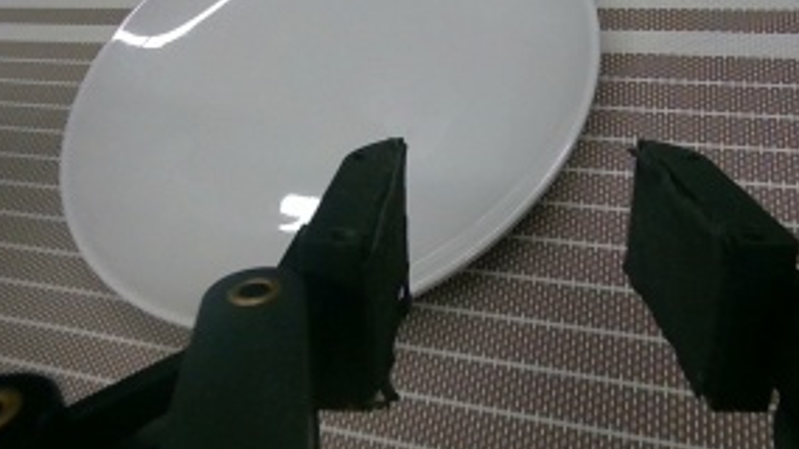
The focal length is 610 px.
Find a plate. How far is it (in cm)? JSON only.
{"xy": [382, 18], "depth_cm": 24.9}
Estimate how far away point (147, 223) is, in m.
0.206
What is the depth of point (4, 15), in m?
0.313
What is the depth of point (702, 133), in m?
0.199
